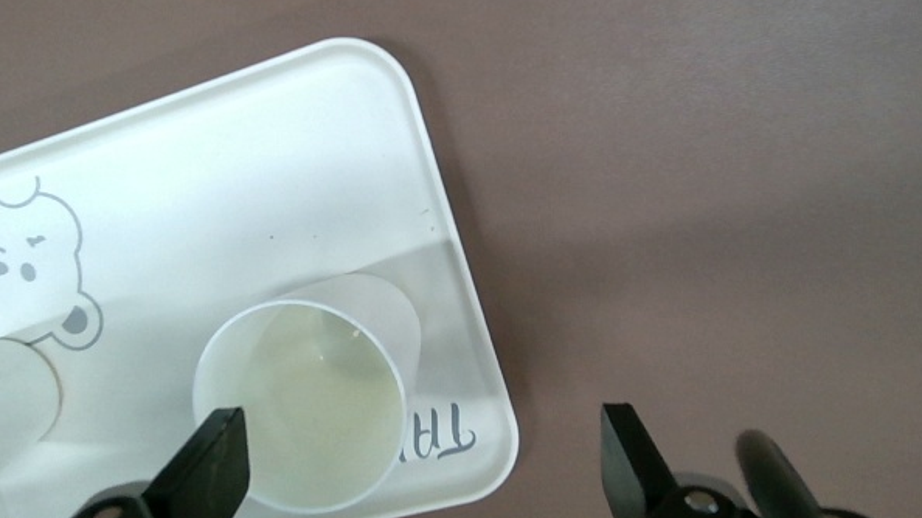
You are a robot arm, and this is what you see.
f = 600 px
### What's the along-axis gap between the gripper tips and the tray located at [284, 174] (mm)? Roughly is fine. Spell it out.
one hundred twenty-six millimetres

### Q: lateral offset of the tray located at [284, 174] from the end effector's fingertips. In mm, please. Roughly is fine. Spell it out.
left by seventy-two millimetres

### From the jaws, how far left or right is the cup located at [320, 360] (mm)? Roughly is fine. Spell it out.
left by fifty-seven millimetres

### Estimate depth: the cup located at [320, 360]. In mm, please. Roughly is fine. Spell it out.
two hundred eighty-nine millimetres

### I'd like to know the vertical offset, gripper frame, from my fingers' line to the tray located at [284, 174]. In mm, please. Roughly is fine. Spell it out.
up by fifty-six millimetres

